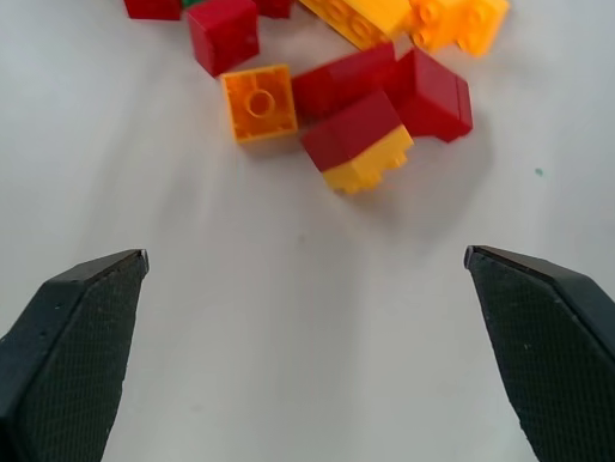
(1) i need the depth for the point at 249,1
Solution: 21.1 centimetres
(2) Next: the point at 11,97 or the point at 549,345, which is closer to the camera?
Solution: The point at 549,345
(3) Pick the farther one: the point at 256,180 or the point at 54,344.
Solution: The point at 256,180
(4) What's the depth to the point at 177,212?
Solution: 20.2 centimetres
